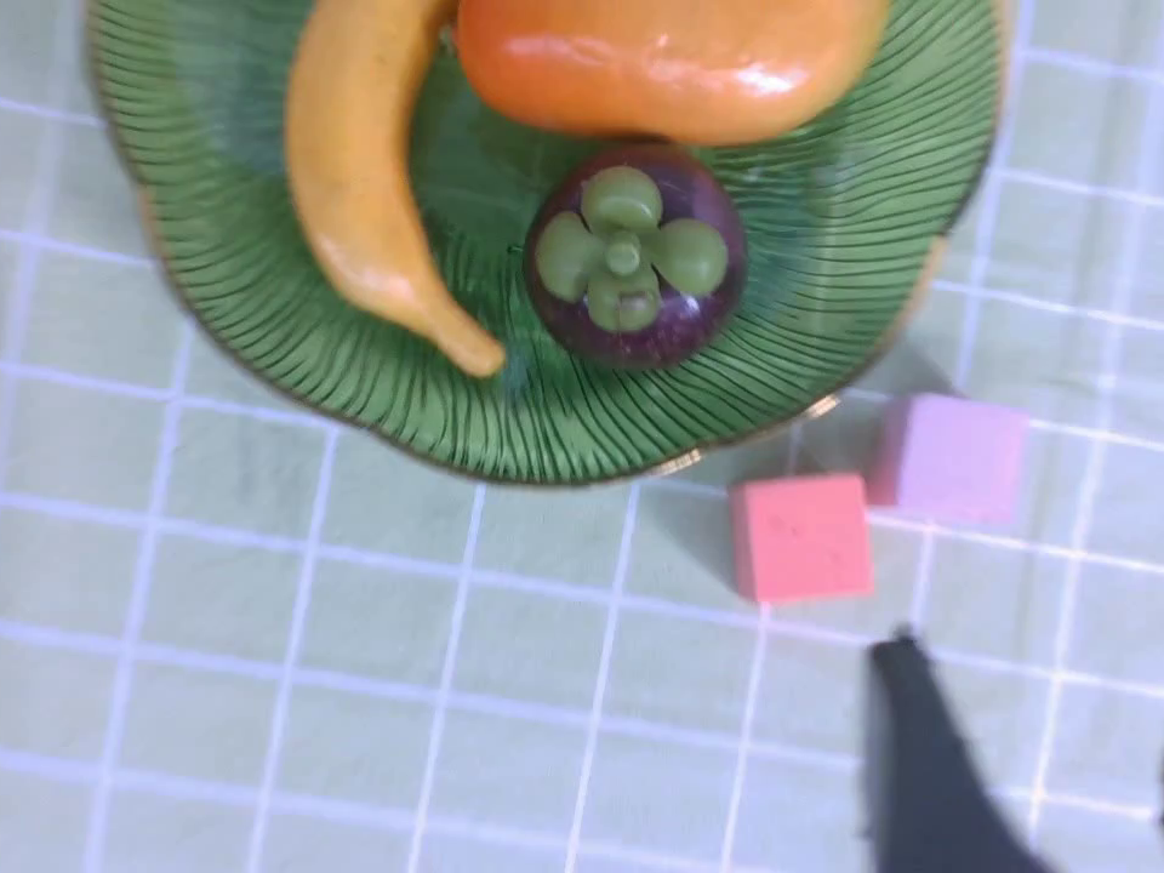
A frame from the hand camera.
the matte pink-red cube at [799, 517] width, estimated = 3.8 cm
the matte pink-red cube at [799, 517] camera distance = 31.3 cm
